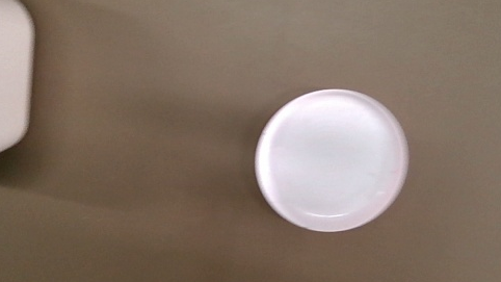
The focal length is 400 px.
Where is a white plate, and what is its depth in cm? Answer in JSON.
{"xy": [332, 150], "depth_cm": 51.7}
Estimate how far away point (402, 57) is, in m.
0.48
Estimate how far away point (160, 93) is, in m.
0.51
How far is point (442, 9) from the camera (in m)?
0.47
